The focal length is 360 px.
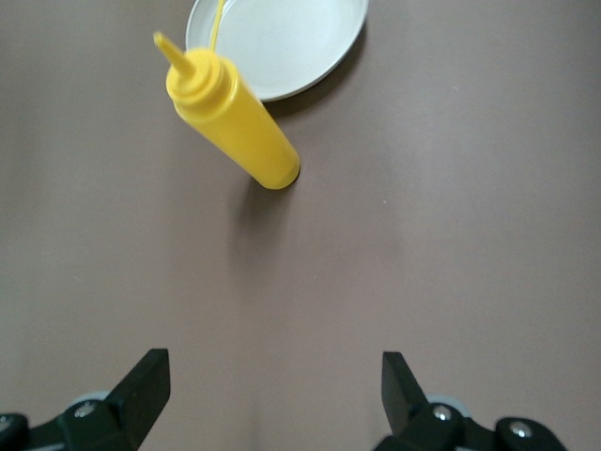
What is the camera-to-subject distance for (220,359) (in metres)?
0.320

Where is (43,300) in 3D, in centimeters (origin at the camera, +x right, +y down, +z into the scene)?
(-28.2, 8.0, 39.1)

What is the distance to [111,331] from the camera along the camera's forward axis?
0.358 meters

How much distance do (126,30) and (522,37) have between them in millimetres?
450

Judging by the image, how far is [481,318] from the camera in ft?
0.892

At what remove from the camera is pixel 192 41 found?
1.268 ft

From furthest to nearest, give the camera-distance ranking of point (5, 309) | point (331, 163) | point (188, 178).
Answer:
point (5, 309), point (188, 178), point (331, 163)

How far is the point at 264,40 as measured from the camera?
0.385m

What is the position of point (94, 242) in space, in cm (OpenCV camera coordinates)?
(-22.6, 1.7, 39.1)

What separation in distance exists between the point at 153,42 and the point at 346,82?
0.840ft

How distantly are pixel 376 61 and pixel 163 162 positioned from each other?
0.794 feet

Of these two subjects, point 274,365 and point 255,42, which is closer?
point 274,365

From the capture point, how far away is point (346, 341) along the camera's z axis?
29.3 cm

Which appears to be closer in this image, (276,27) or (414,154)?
(414,154)

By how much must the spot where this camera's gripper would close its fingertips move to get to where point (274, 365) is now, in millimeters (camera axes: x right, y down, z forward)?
(-13, 57, 141)

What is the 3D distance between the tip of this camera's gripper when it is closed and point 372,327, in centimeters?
14.5

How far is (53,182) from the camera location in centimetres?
43.0

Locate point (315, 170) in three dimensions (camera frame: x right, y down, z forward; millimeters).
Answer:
(12, -53, 339)

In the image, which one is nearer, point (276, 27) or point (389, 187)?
point (389, 187)

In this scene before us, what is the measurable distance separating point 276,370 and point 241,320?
5.3 cm

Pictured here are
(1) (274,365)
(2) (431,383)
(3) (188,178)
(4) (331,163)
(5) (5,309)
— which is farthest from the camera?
(5) (5,309)

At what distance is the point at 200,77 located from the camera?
209mm

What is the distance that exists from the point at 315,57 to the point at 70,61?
0.342 m

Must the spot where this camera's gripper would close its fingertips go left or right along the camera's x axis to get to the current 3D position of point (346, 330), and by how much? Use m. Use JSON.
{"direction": "right", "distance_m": 0.047}

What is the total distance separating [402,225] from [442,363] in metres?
0.111

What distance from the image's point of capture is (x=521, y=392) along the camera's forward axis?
0.835 ft

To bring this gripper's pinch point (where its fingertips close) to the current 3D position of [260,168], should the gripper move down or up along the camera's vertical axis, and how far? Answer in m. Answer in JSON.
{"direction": "up", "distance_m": 0.107}
